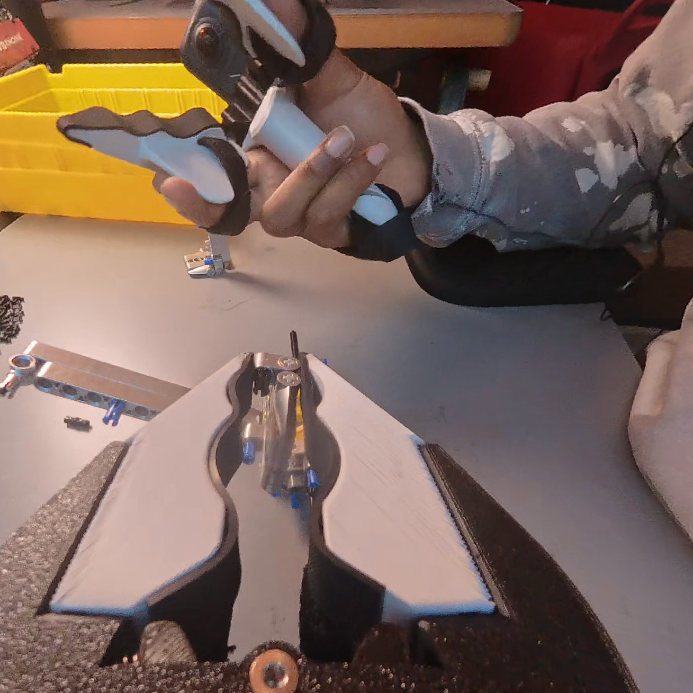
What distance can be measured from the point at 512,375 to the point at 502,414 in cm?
4.0

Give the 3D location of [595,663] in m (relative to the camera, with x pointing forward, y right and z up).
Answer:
(0.058, 0.033, -0.043)

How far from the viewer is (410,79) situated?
2.295ft

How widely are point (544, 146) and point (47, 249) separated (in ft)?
1.430

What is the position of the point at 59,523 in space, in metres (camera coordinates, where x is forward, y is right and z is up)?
(0.065, -0.051, -0.032)

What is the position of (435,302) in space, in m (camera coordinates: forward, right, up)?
(0.373, 0.068, 0.031)

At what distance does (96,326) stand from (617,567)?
36.3cm

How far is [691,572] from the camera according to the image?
0.211 meters

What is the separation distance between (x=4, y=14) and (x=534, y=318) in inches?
27.05

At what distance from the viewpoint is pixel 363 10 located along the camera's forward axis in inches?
24.23

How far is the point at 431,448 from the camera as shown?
0.097 meters

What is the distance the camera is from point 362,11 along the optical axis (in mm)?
616

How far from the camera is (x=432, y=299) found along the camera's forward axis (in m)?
0.374

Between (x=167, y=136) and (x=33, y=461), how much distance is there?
0.196m

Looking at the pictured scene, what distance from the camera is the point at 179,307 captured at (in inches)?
13.60

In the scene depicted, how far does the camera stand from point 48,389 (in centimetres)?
12.8

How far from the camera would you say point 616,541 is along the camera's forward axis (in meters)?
0.219
